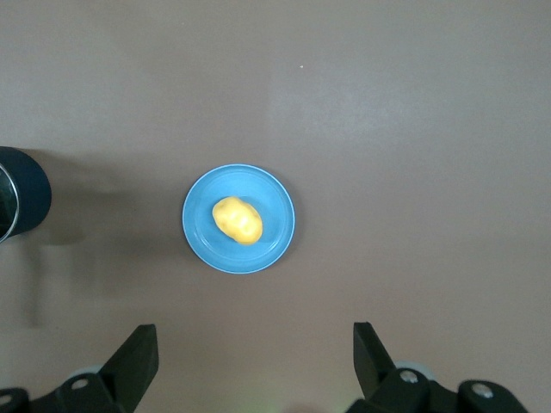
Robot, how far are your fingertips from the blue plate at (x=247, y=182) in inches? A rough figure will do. About 17 inches from the blue plate.
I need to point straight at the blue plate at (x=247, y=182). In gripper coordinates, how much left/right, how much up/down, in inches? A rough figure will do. It's 1 inch left and 2 inches up.
